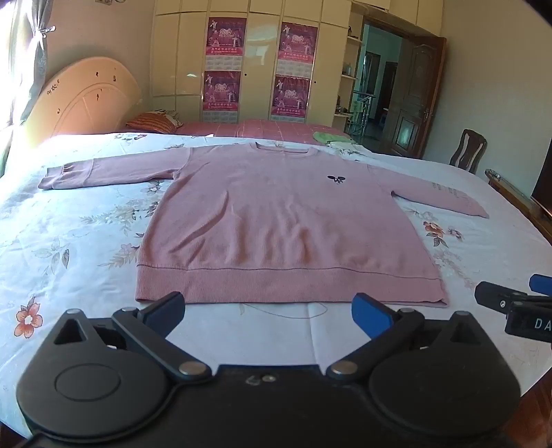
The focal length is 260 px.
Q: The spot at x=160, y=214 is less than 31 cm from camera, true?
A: no
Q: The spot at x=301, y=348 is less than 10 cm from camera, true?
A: no
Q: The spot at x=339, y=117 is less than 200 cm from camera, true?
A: no
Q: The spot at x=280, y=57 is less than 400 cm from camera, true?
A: yes
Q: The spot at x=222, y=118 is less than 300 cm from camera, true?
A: yes
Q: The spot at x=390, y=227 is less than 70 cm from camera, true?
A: yes
